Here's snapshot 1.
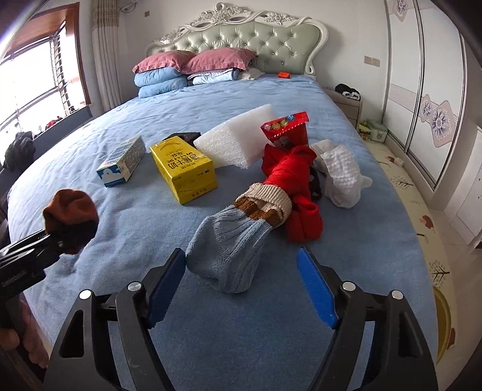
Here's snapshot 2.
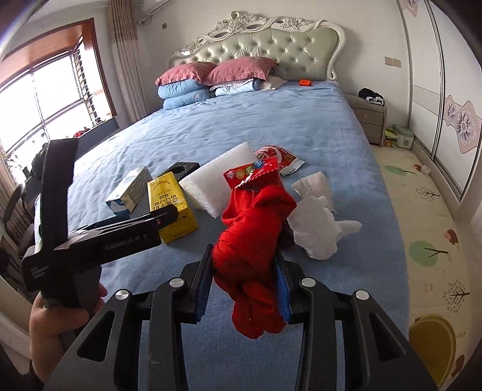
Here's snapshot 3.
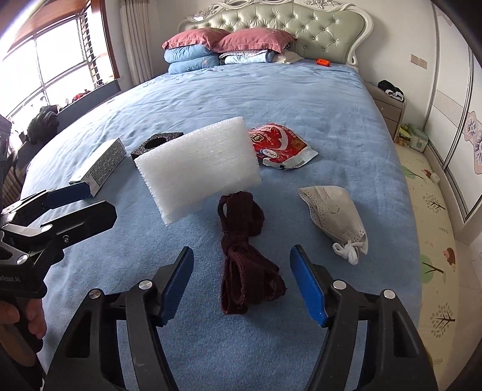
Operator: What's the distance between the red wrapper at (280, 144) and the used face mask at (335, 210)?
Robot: 12.6 cm.
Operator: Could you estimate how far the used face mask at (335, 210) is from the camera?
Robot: 13.4 cm.
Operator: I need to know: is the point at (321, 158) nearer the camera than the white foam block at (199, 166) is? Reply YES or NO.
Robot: NO.
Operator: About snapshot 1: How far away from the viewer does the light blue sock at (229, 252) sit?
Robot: 11.3 cm.
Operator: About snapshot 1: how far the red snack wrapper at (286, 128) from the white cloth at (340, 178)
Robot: 6.8 cm.
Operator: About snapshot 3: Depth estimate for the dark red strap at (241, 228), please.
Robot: 14.1 cm.
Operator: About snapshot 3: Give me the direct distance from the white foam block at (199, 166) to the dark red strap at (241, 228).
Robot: 5.7 cm.
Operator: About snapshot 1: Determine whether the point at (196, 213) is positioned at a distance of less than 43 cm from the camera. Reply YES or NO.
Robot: YES.
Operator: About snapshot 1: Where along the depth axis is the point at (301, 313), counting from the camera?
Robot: 10.5 cm.
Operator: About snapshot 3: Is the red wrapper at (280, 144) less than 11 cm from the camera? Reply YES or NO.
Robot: NO.
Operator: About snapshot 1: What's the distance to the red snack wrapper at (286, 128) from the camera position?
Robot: 16.1 cm.
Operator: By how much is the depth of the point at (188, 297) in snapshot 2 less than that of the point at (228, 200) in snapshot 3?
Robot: 7.4 cm.
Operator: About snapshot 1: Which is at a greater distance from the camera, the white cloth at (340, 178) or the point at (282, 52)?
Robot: The point at (282, 52).
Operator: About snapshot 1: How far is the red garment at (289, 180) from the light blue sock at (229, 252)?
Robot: 7.5 cm.
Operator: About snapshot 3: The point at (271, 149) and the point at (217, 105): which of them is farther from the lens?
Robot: The point at (217, 105).
